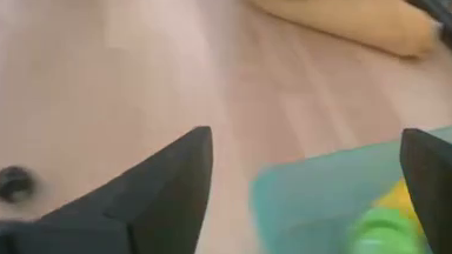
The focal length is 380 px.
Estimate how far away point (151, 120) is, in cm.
31.3
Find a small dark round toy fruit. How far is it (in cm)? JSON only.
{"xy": [14, 180], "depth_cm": 24.9}
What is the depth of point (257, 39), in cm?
39.2
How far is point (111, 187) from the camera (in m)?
0.069
